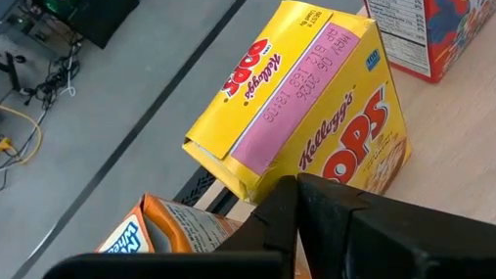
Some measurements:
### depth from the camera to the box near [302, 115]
It's roughly 10 centimeters from the lens.

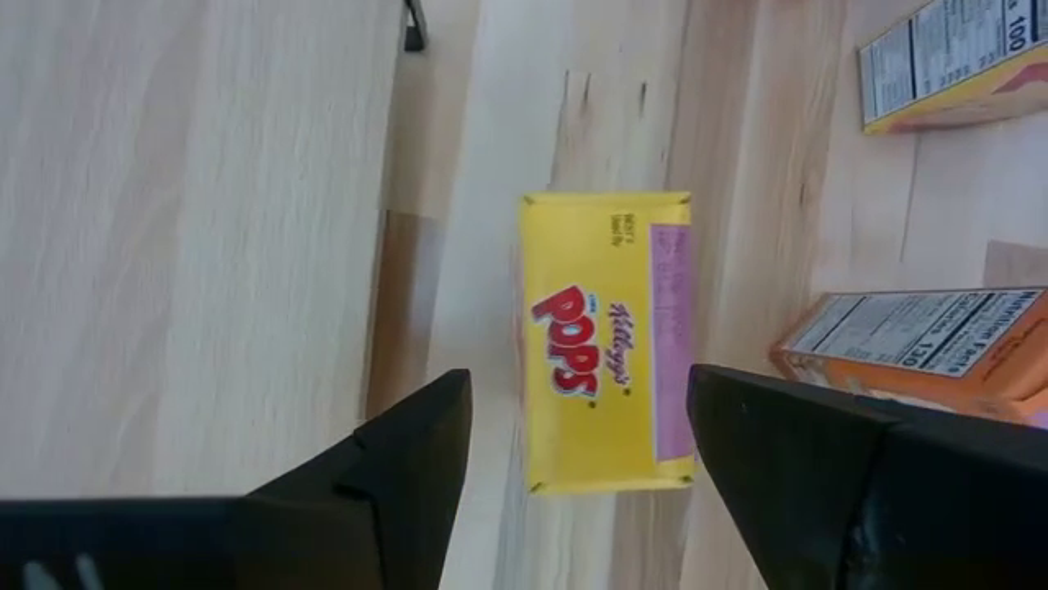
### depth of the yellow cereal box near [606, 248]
It's roughly 12 centimeters from the lens.

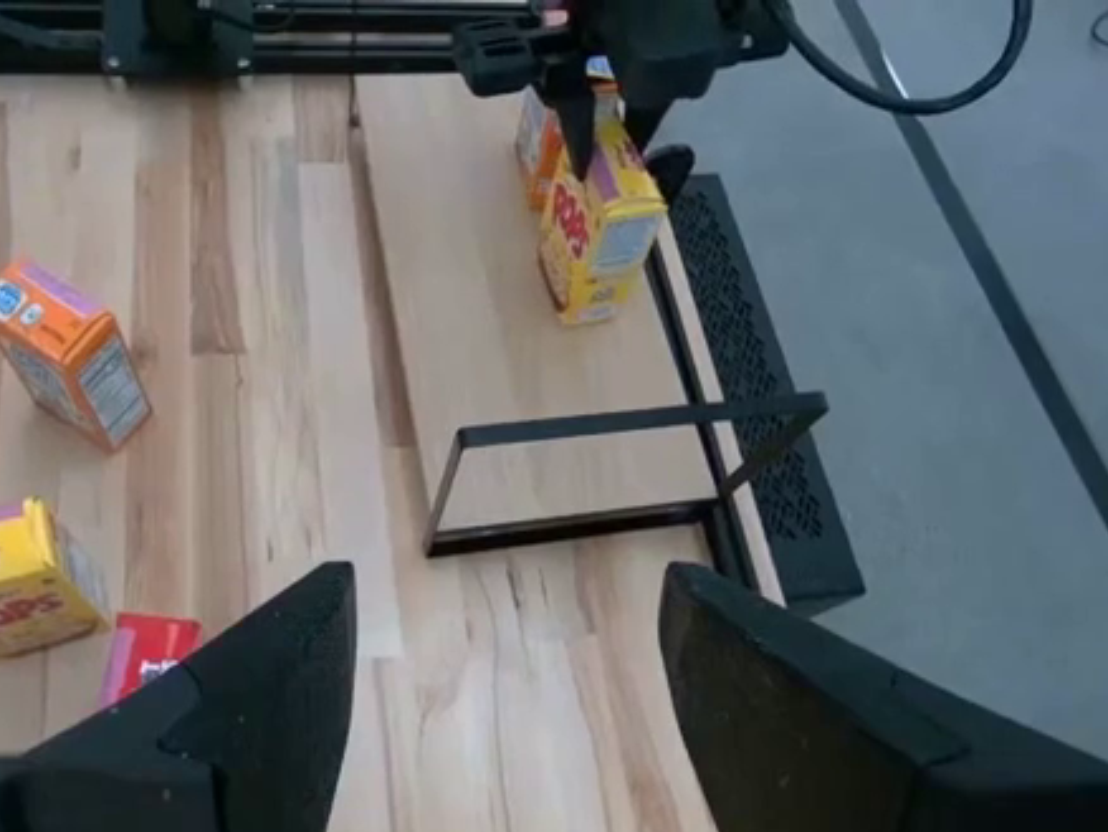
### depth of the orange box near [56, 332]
It's roughly 46 centimeters from the lens.

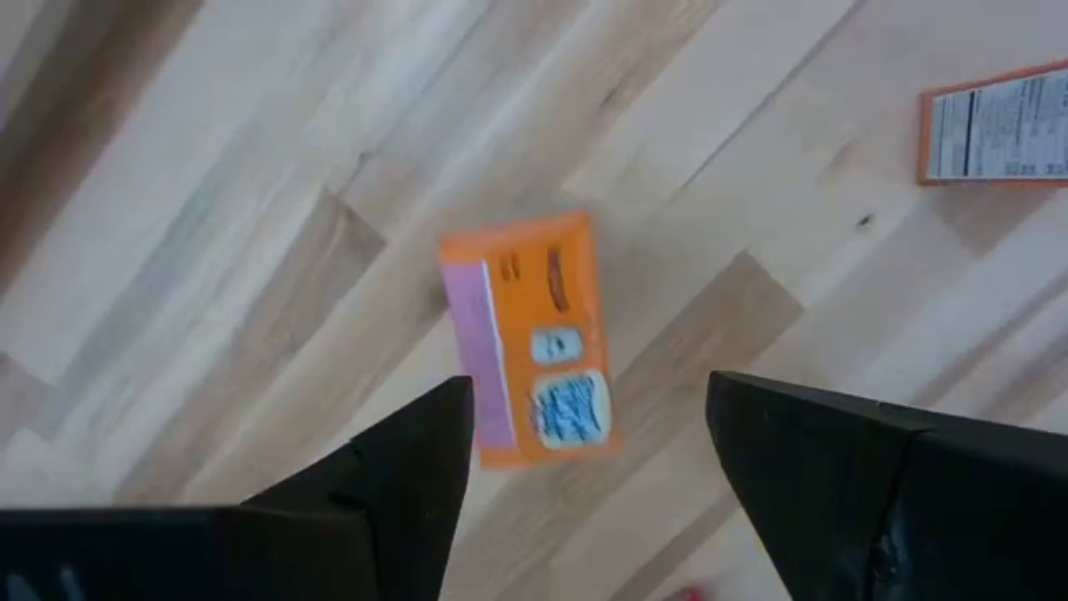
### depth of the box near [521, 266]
It's roughly 15 centimeters from the lens.

